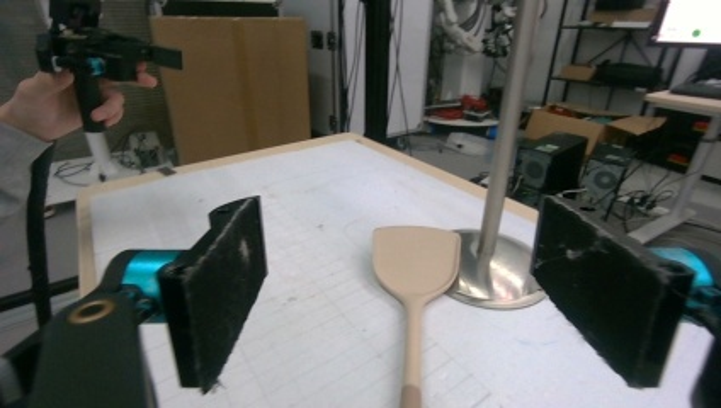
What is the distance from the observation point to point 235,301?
82 millimetres

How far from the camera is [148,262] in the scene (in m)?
0.070

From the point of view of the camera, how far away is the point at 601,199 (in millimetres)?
1605

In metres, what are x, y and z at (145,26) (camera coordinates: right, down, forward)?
(-1.223, -1.009, 2.087)

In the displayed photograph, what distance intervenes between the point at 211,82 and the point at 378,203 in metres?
1.572

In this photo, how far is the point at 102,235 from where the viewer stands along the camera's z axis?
0.485m

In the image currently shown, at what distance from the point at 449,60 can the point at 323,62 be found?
126.2 cm

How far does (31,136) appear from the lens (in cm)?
41.3

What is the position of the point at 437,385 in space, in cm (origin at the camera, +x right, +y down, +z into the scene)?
(6.0, 14.1, 28.6)

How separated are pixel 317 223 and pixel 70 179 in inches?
89.42

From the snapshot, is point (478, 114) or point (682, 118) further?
point (478, 114)

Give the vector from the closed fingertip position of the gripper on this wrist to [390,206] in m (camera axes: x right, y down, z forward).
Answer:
(0.036, -0.002, 0.441)

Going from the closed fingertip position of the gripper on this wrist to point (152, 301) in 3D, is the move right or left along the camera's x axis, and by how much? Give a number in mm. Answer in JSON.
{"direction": "left", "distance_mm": 46}

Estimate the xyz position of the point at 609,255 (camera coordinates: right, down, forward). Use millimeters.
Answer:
(48, 10, 71)

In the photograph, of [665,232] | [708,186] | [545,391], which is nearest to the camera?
[545,391]

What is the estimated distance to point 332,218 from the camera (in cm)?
52.2

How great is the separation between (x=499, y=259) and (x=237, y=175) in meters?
0.462

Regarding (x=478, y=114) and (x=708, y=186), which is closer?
(x=708, y=186)

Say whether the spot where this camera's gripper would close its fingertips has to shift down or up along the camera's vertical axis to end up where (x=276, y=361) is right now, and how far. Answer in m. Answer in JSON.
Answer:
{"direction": "down", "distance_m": 0.125}

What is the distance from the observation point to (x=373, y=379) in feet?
0.957

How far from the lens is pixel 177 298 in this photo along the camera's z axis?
0.063m

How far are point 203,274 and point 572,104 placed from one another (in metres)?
3.523

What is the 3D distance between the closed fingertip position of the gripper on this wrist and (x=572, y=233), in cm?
4.9

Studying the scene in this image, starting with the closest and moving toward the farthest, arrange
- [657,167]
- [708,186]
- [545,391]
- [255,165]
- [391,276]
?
[545,391], [391,276], [255,165], [708,186], [657,167]

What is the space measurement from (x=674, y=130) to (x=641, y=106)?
0.475m

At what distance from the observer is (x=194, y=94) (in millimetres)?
1805

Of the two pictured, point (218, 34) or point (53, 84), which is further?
point (218, 34)
